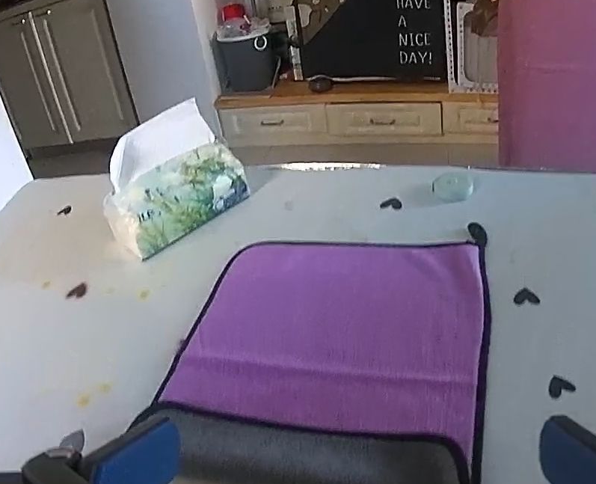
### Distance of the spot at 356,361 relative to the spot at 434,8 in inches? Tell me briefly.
Roughly 72.7 in.

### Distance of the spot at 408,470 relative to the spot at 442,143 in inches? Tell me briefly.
Roughly 78.9 in.

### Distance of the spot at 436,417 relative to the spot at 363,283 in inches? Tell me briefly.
Roughly 7.1 in.

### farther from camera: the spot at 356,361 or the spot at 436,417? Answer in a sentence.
The spot at 356,361 is farther.

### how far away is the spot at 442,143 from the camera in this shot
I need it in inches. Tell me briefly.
87.8 in, roughly.

